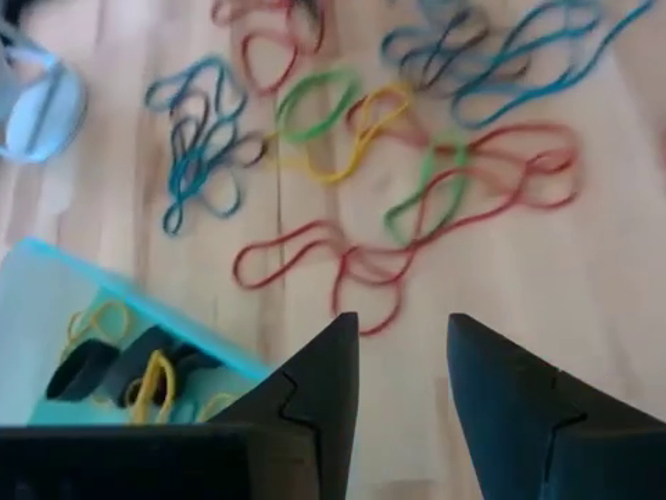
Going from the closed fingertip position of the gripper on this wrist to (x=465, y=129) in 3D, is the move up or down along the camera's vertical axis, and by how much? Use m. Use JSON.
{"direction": "up", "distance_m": 0.093}

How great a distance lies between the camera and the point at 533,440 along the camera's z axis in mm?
62

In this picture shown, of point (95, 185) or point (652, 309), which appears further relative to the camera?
point (95, 185)

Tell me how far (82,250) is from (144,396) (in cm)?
16.5

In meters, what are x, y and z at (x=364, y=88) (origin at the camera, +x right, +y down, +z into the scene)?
(0.022, -0.113, 0.314)

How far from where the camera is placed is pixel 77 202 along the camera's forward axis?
1.370 feet

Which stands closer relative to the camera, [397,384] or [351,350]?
[351,350]

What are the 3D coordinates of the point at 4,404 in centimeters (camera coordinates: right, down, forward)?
(-24.4, 11.6, 34.9)

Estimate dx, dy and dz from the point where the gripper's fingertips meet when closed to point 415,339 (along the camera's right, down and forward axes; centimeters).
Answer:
(2.8, 2.9, 13.6)

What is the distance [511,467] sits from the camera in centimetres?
6.9

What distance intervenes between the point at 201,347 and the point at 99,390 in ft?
0.321

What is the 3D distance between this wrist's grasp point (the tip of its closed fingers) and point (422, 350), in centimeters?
14.1

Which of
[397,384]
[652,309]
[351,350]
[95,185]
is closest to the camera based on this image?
[351,350]

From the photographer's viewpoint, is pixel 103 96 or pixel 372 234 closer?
pixel 372 234

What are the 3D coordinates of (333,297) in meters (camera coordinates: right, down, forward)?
(0.001, 0.029, 0.274)

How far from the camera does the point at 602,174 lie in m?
0.227

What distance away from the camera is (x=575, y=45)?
0.838 ft

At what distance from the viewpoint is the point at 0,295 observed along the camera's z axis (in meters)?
0.323

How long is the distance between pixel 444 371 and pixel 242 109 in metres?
0.253

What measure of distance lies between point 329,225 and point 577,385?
0.232m

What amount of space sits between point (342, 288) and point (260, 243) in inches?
2.84

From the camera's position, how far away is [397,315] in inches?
9.97

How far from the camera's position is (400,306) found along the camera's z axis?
0.255 meters

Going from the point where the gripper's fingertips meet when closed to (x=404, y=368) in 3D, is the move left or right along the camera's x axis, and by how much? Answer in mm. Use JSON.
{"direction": "right", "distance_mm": 22}

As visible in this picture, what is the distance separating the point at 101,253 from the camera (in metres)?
0.381

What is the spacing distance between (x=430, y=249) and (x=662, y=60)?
16.2 cm

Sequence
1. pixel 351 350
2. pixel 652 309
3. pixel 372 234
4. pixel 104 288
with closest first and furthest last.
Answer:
pixel 351 350, pixel 652 309, pixel 372 234, pixel 104 288
